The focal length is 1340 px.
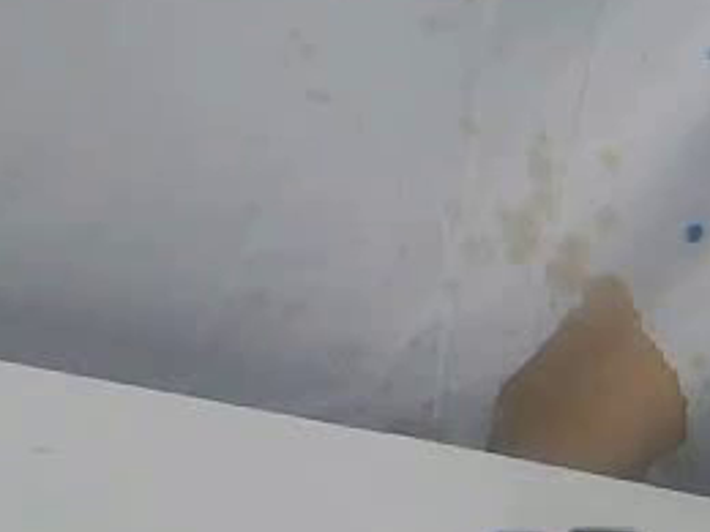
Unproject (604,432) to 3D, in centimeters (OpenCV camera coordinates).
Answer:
(15.5, 10.4, 82.5)

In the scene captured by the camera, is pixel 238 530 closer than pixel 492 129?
Yes

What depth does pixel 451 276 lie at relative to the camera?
82.1 centimetres

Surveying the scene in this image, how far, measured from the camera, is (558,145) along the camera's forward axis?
787 millimetres

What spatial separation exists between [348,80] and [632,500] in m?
0.295

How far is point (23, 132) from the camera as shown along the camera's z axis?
0.853 m

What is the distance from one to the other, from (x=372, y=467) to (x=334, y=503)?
48mm

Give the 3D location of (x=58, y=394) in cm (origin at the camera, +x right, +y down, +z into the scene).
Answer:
(-16.0, 7.0, 76.9)

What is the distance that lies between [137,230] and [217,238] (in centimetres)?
4.9

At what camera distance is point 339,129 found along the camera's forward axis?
0.811 meters

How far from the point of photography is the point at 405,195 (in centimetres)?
81.3

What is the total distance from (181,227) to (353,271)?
10.9 centimetres

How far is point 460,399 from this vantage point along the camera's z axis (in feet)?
2.754

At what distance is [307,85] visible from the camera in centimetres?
80.8

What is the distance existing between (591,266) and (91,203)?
309 mm

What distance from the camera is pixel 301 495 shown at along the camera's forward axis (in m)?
0.688

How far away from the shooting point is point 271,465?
0.715 meters

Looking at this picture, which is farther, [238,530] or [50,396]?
[50,396]

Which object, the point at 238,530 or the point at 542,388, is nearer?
the point at 238,530

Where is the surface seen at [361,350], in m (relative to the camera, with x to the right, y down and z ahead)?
(0.005, 0.053, 0.845)

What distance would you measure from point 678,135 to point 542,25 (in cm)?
10.3
